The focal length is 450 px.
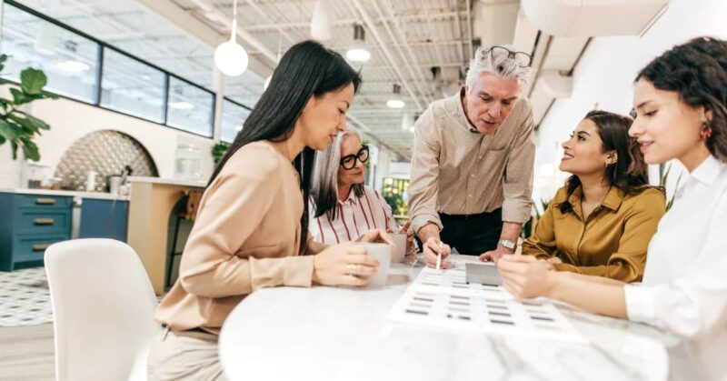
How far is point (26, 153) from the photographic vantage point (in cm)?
514

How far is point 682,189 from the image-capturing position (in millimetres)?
1107

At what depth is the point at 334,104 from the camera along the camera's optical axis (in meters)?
1.15

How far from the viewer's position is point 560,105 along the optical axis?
8.33 meters

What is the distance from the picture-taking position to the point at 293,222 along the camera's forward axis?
110 centimetres

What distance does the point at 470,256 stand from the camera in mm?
1708

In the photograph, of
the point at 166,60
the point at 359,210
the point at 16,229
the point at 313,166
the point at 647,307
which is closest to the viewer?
the point at 647,307

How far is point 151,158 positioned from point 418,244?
7056mm

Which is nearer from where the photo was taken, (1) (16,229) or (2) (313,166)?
(2) (313,166)

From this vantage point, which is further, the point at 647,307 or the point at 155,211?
the point at 155,211

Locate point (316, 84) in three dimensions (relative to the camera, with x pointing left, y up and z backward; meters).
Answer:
(0.11, 0.26, -1.09)

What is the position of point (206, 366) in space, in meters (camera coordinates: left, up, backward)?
(0.32, -0.36, -0.92)

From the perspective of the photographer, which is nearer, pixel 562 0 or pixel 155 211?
pixel 562 0

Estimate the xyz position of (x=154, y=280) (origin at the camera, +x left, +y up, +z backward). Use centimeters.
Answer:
(198, -85, -426)

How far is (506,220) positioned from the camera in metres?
2.02

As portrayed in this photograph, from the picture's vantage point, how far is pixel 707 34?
2.70m

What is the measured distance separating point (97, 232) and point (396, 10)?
5439 mm

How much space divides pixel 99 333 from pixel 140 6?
7.35m

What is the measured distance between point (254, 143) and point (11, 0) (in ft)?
21.3

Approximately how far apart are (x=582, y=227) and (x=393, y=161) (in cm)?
2190

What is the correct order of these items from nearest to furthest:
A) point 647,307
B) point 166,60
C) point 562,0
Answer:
point 647,307, point 562,0, point 166,60

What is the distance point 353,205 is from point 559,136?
22.4ft

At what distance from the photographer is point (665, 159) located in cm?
111
